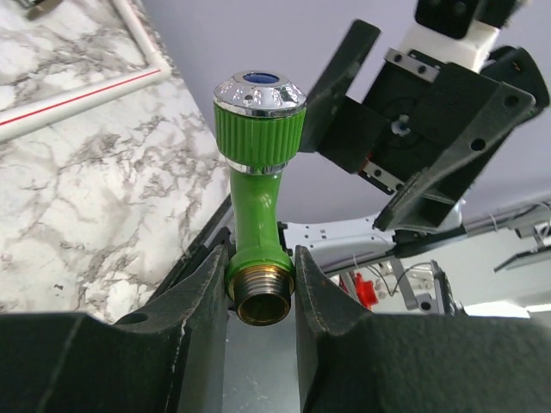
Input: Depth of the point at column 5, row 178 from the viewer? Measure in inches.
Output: 13.4 in
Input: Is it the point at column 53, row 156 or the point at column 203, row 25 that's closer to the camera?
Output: the point at column 53, row 156
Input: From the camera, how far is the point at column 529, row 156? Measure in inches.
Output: 27.2 in
